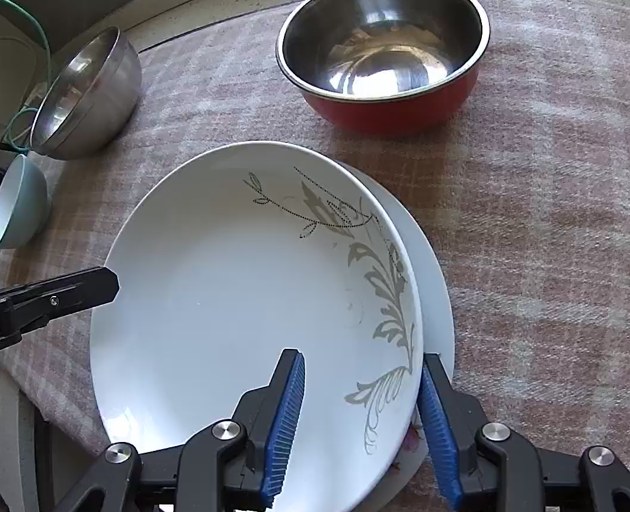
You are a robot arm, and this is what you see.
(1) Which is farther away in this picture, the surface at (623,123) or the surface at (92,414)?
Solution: surface at (92,414)
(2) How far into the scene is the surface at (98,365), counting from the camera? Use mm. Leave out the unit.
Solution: 173
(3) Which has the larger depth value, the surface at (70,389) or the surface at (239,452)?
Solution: surface at (70,389)
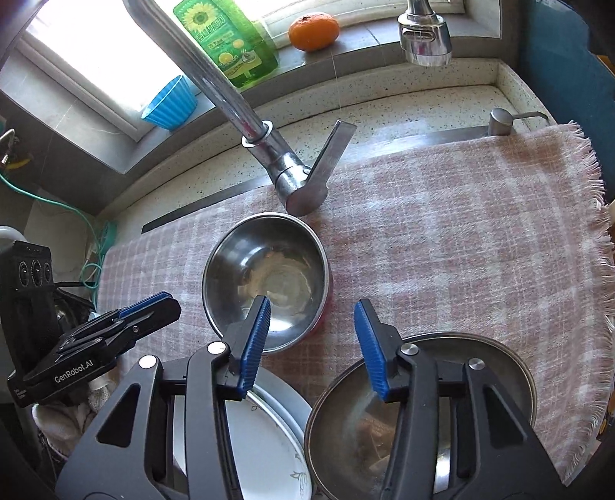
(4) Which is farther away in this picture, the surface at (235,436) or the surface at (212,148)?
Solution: surface at (212,148)
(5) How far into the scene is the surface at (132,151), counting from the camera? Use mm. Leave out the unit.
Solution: 454
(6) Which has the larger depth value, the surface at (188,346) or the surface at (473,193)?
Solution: surface at (188,346)
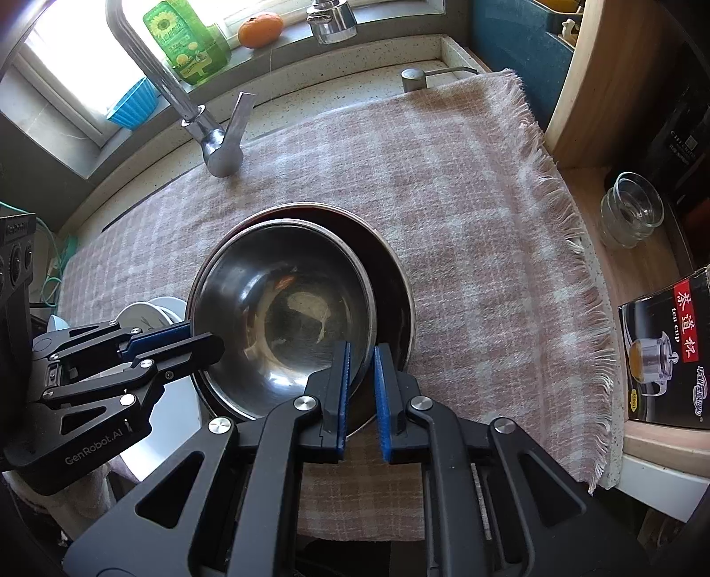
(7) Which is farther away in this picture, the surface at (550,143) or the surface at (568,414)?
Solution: surface at (550,143)
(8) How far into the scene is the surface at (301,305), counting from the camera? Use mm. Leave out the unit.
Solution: 175
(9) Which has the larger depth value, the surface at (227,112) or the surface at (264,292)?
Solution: surface at (227,112)
